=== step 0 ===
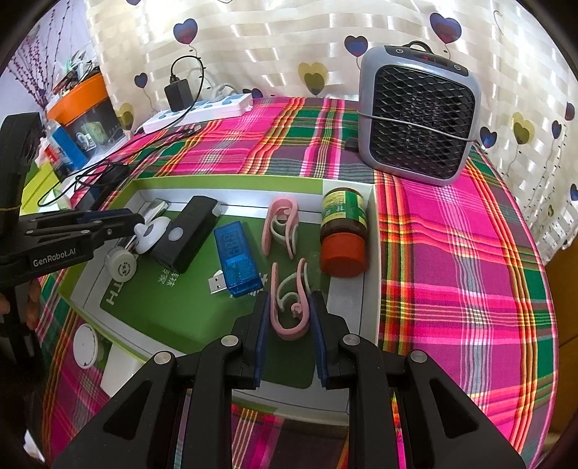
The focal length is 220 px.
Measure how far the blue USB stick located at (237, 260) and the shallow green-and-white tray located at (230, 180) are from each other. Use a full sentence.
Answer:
The blue USB stick located at (237, 260) and the shallow green-and-white tray located at (230, 180) are 69 mm apart.
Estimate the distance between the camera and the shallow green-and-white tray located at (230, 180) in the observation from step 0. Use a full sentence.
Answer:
Seen from the camera, the shallow green-and-white tray located at (230, 180) in the observation from step 0 lies at a depth of 170 mm.
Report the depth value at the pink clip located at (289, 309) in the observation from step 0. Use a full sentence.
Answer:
The pink clip located at (289, 309) in the observation from step 0 lies at roughly 130 mm from the camera.
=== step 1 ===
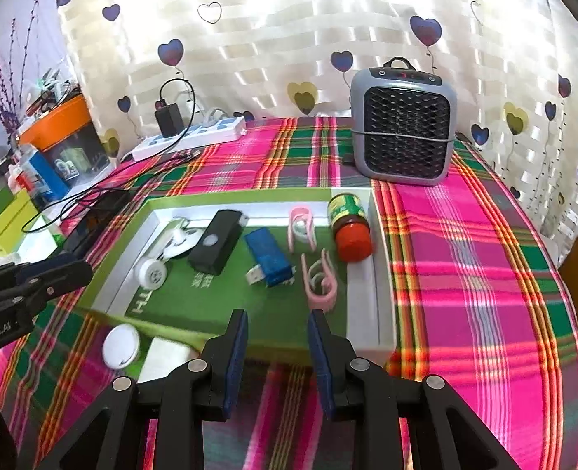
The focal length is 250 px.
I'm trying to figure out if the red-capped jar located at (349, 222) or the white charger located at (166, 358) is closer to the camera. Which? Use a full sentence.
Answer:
Of the two, the red-capped jar located at (349, 222) and the white charger located at (166, 358), the one nearest the camera is the white charger.
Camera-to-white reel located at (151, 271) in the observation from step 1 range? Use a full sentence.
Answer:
The depth at the white reel located at (151, 271) in the observation from step 1 is 191 mm.
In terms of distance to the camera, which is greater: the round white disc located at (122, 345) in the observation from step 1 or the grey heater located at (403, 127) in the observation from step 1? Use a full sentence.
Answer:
In terms of distance to the camera, between the round white disc located at (122, 345) in the observation from step 1 and the grey heater located at (403, 127) in the observation from step 1 the larger belongs to the grey heater.
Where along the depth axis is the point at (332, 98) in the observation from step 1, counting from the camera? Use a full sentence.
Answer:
The z-distance from the camera to the point at (332, 98) in the observation from step 1 is 454 mm.
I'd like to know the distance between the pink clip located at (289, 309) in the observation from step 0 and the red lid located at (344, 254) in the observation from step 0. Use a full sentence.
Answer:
Between the pink clip located at (289, 309) in the observation from step 0 and the red lid located at (344, 254) in the observation from step 0, the distance is 46 mm.
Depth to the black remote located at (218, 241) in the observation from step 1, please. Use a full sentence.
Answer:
The black remote located at (218, 241) in the observation from step 1 lies at roughly 208 mm from the camera.
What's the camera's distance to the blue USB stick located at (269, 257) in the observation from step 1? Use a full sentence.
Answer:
The estimated depth of the blue USB stick located at (269, 257) in the observation from step 1 from the camera is 195 mm.
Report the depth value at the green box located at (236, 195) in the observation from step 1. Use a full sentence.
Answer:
The green box located at (236, 195) in the observation from step 1 has a depth from the camera of 239 mm.
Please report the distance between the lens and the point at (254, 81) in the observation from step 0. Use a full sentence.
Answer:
The z-distance from the camera to the point at (254, 81) in the observation from step 0 is 374 mm.
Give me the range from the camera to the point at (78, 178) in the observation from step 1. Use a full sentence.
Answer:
The distance from the camera to the point at (78, 178) in the observation from step 1 is 462 mm.
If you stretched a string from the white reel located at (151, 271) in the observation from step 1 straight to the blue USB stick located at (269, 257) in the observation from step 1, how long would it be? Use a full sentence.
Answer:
The real-world distance between the white reel located at (151, 271) in the observation from step 1 and the blue USB stick located at (269, 257) in the observation from step 1 is approximately 102 mm.
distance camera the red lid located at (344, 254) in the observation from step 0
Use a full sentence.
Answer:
Along the camera's viewing axis, the red lid located at (344, 254) in the observation from step 0 is 122 mm out.
